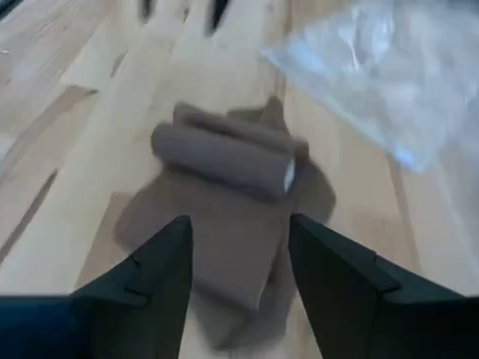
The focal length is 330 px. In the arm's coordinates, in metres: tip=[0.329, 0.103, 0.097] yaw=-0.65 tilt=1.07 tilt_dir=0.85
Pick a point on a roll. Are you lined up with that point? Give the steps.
Roll: pixel (223, 151)
Spot straight below the gripper: (208, 321)
Offset right in the picture ≈ 0.005 m
Offset up in the picture ≈ 0.096 m
Picture right, in the arm's axes = (cos(yaw), sin(yaw)) = (cos(-0.65), sin(-0.65)) = (0.796, -0.605)
Picture up, in the arm's axes = (-sin(yaw), cos(yaw)) = (0.605, 0.796)
Move = offset right × picture right + offset up × picture up = 0.005 × (0.796, -0.605) + 0.096 × (0.605, 0.796) = (0.062, 0.073) m
Goal = tip + move = (0.329, 0.103) + (0.062, 0.073) = (0.391, 0.176) m
Distance to move = √(0.062² + 0.073²) = 0.096 m
Lined up (within 0.02 m)? 0.096 ≥ 0.02, so no
